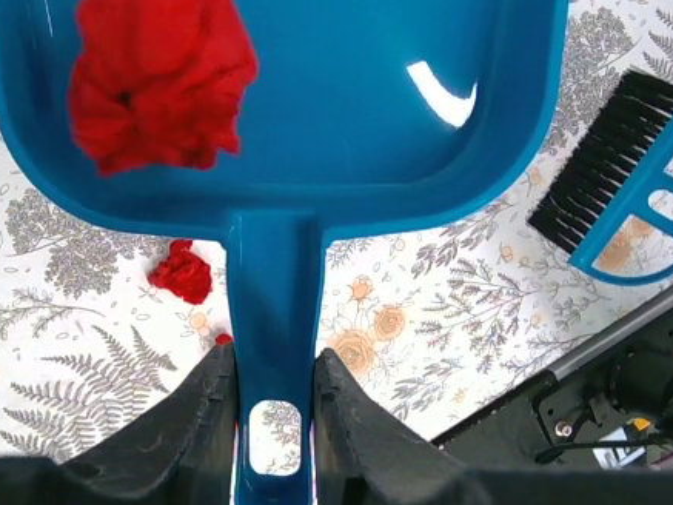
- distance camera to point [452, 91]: 14.4 centimeters
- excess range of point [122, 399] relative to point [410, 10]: 30.1 centimeters
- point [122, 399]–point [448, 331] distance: 27.3 centimeters
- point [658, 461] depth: 60.5 centimeters
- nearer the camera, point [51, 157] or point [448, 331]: Point [51, 157]
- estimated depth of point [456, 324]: 52.2 centimeters
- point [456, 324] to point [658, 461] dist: 26.9 centimeters
